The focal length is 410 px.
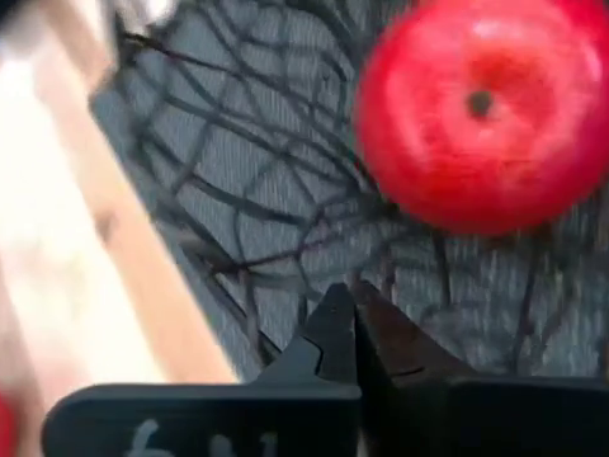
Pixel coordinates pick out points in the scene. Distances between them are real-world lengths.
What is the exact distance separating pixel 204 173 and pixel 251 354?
0.113 metres

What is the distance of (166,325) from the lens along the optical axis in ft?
0.780

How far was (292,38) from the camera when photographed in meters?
0.252

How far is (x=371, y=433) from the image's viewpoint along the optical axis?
7.6cm

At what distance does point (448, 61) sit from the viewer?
115 mm

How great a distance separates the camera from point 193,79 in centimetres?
27.8

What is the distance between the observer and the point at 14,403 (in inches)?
10.69

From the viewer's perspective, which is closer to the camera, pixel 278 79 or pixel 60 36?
pixel 278 79

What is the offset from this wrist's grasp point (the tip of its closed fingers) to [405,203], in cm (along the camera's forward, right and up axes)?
(2.3, 2.2, 2.7)

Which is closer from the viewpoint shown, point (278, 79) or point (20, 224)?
point (278, 79)

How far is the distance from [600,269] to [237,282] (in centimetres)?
16.6

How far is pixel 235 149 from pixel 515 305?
171 mm

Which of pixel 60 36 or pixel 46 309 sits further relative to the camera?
pixel 60 36

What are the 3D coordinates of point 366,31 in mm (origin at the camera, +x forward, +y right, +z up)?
(231, 34, 111)

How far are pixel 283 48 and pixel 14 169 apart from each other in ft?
0.823

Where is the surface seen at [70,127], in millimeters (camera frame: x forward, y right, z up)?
(322, -184, 79)

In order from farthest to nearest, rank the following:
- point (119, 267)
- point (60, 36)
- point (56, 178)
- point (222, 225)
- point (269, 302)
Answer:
point (60, 36) → point (56, 178) → point (119, 267) → point (222, 225) → point (269, 302)

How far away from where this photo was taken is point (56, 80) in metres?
0.346

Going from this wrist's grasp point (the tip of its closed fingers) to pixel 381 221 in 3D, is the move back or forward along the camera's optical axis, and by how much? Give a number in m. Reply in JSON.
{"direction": "forward", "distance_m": 0.093}

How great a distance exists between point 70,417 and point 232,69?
262 millimetres

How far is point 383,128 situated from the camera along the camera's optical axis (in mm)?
126

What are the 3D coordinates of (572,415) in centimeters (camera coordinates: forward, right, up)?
(3.4, 2.2, -1.6)

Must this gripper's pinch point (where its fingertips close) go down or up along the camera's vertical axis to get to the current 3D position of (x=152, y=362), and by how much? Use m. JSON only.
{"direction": "down", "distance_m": 0.058}

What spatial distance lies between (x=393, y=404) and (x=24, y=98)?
420 millimetres

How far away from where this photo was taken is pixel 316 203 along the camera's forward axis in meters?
0.218

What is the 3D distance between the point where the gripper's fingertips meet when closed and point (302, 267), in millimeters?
104

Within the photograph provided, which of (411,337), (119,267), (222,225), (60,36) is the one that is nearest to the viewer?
(411,337)
